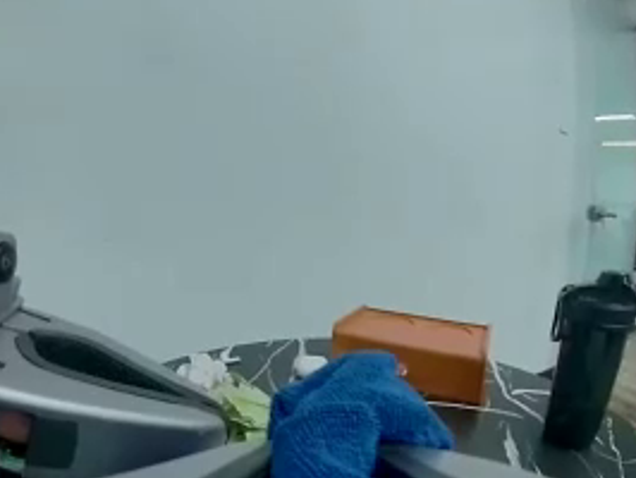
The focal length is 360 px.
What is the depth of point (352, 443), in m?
0.088
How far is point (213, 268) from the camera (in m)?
0.983
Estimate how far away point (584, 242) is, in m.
1.793
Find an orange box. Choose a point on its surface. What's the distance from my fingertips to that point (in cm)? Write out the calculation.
Where the fingertips would meet: pixel (311, 442), depth ≈ 10.7 cm
Orange box: pixel (441, 352), depth ≈ 51.0 cm
Ahead = object depth − fingertip depth = 51.0 − 10.7 = 40.3 cm
Right of the fingertips ≈ 16.4 cm
Down from the fingertips ≈ 6.4 cm
Distance = √(ahead² + right² + down²) = √(40.3² + 16.4² + 6.4²) = 44.0 cm
